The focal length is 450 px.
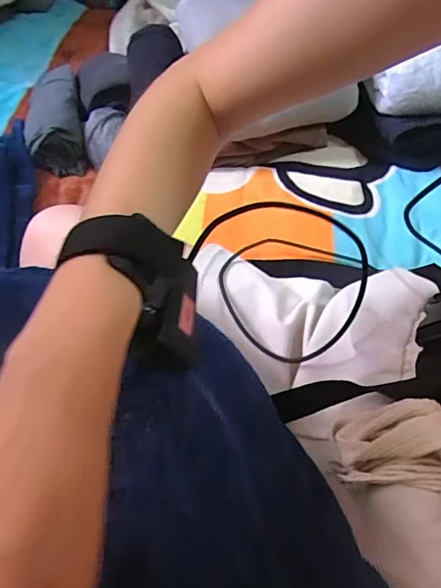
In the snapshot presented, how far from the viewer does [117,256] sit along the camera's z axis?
21.8cm

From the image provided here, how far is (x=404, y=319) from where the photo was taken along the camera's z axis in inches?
16.64

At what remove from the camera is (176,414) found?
403 millimetres

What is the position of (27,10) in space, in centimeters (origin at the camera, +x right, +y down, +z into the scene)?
(-42.3, -61.8, 97.3)

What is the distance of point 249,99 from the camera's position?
0.863 feet

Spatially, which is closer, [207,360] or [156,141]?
[156,141]

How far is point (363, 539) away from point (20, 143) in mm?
700

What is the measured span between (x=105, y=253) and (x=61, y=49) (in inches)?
36.88

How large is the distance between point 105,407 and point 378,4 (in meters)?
0.211

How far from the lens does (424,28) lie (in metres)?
0.205

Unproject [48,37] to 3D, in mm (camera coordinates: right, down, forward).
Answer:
(-366, -542, 946)

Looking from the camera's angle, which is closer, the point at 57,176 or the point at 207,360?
the point at 207,360

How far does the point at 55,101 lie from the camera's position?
71.8 cm

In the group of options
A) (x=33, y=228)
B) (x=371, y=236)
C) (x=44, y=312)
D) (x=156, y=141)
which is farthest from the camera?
(x=371, y=236)

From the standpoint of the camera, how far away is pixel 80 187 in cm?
71.5

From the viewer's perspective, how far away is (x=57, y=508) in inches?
6.49

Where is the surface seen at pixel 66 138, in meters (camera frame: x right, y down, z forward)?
(-0.243, -0.244, 0.702)

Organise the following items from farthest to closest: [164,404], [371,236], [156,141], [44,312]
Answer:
[371,236] → [164,404] → [156,141] → [44,312]

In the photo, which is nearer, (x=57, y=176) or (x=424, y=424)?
(x=424, y=424)

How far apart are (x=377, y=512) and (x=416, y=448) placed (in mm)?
64

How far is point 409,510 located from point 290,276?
330 mm

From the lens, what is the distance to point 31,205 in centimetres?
68.0

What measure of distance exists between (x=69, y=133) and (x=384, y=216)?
508mm
